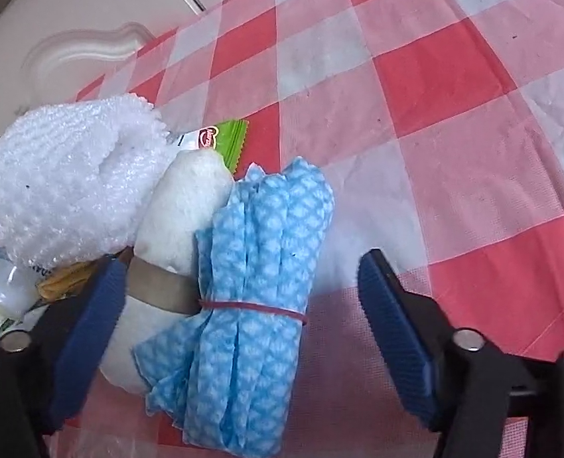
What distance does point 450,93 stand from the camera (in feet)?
0.496

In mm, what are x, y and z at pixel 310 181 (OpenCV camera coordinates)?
(9, -16, 134)

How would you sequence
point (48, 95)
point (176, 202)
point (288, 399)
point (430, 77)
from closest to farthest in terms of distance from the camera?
point (288, 399) < point (176, 202) < point (430, 77) < point (48, 95)

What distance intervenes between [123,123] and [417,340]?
12.9cm

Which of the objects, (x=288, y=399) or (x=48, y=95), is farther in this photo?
(x=48, y=95)

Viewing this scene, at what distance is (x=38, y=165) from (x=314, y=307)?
114mm

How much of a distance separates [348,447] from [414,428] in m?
0.021

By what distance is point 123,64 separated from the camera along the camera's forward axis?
0.385 m

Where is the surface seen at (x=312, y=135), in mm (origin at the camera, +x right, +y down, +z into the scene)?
(14, -43, 184)

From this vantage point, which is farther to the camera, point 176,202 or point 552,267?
point 176,202

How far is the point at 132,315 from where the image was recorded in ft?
0.430

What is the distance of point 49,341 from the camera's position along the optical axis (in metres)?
0.075

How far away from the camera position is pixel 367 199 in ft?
0.498

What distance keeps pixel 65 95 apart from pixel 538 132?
500mm

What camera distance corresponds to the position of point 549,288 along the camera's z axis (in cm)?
10.1

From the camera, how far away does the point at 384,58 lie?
18.2cm

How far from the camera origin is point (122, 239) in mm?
147

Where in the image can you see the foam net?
(74, 186)
